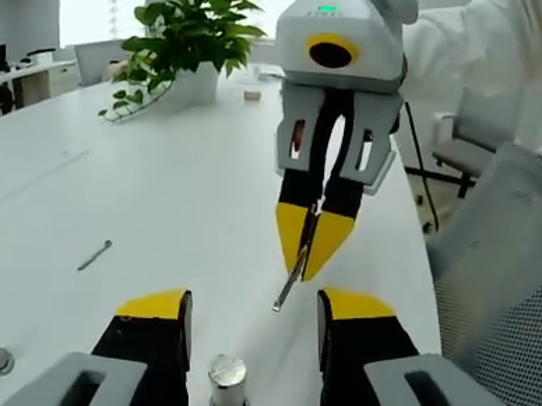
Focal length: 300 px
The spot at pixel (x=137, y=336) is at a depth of 74 mm.
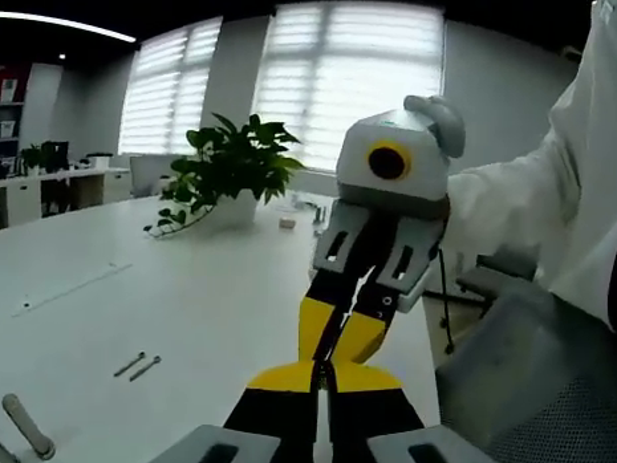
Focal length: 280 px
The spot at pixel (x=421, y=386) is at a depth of 282 mm.
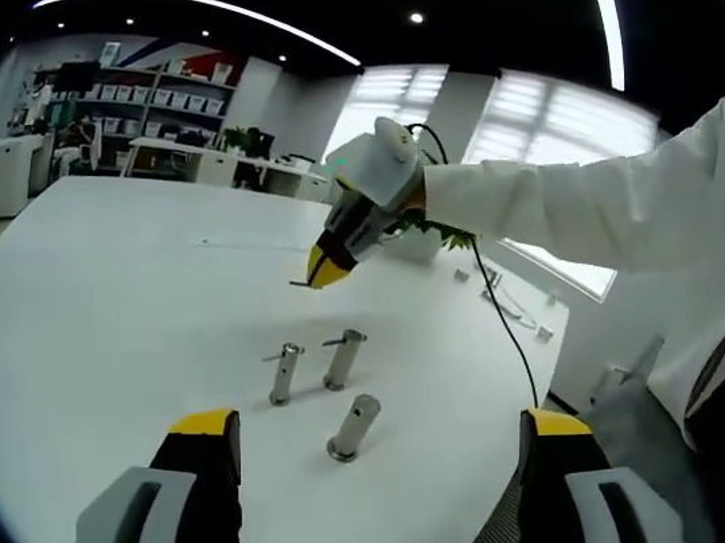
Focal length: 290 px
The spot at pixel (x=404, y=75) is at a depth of 3178 mm.
